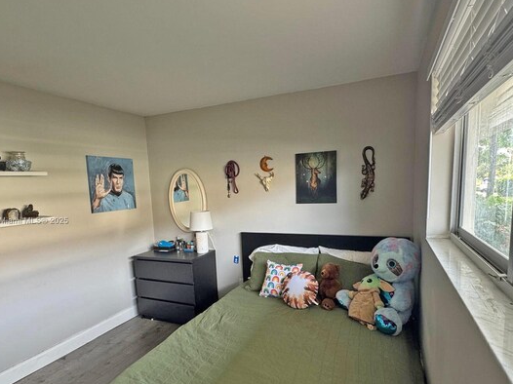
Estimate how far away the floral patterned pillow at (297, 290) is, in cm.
232.6
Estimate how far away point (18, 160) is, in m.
2.254
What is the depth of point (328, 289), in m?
2.354
